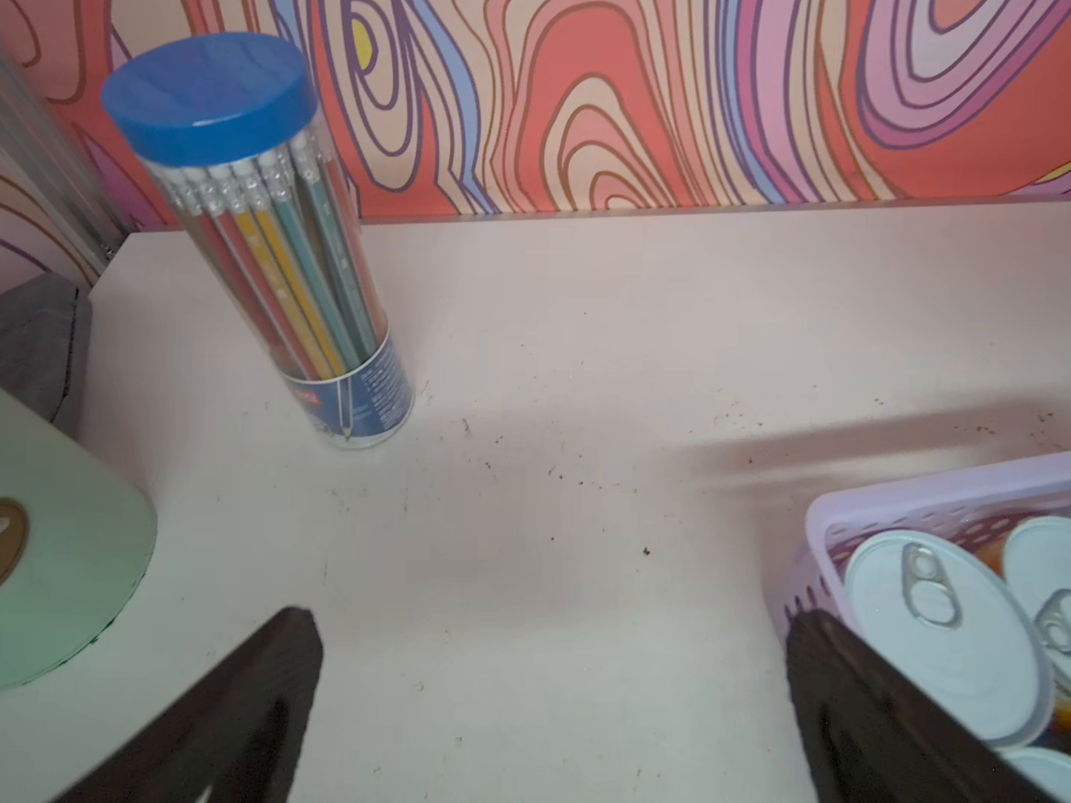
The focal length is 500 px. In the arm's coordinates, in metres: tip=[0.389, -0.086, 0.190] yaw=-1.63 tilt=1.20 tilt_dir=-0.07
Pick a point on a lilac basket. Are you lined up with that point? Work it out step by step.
Lilac basket: at (965, 504)
Spot straight below the gripper: (543, 751)
Error right in the picture ≈ 0.187 m
Error up in the picture ≈ 0.075 m
Picture right, in the arm's axes = (cos(yaw), sin(yaw)) = (cos(-1.63), sin(-1.63)) = (-0.059, -0.998)
Picture up, in the arm's axes = (-sin(yaw), cos(yaw)) = (0.998, -0.059)
Move = error right × picture right + error up × picture up = 0.187 × (-0.059, -0.998) + 0.075 × (0.998, -0.059) = (0.064, -0.191) m
Target = tip + move = (0.389, -0.086) + (0.064, -0.191) = (0.453, -0.277) m
Length of the move = √(0.064² + (-0.191)²) = 0.201 m
Lined up (within 0.02 m)? 0.201 ≥ 0.02, so no
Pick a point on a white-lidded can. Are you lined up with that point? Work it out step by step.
White-lidded can: at (941, 618)
Spot straight below the gripper: (543, 751)
Error right in the picture ≈ 0.164 m
Error up in the picture ≈ 0.036 m
Picture right, in the arm's axes = (cos(yaw), sin(yaw)) = (cos(-1.63), sin(-1.63)) = (-0.059, -0.998)
Picture up, in the arm's axes = (-sin(yaw), cos(yaw)) = (0.998, -0.059)
Move = error right × picture right + error up × picture up = 0.164 × (-0.059, -0.998) + 0.036 × (0.998, -0.059) = (0.026, -0.166) m
Target = tip + move = (0.389, -0.086) + (0.026, -0.166) = (0.415, -0.252) m
Length of the move = √(0.026² + (-0.166)²) = 0.168 m
Lined up (within 0.02 m)? 0.168 ≥ 0.02, so no
